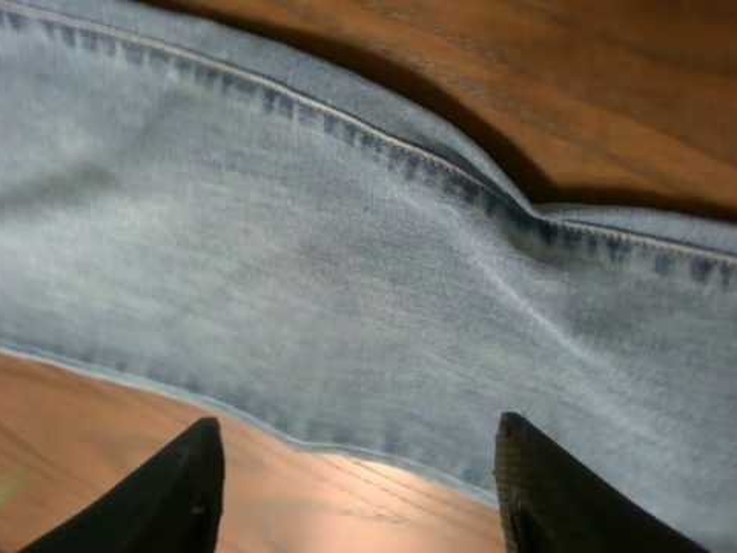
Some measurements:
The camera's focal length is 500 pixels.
Point <366, 526> is at a depth of 0.26 m.
In this image, the depth of point <508, 43> is roughly 0.17 m.
The distance from the camera to point <68, 324> comes out to 0.26 m.
